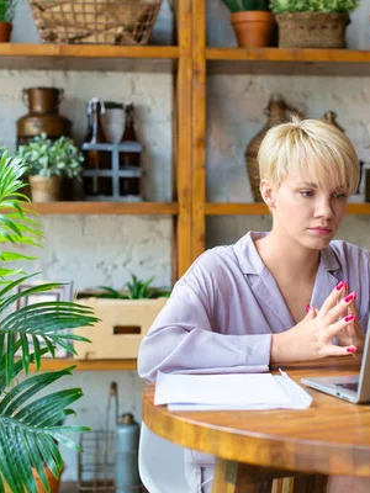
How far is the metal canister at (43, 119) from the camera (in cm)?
351.8
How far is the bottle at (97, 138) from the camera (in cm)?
356.1
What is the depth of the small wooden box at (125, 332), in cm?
331.6
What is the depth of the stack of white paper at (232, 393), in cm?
159.6
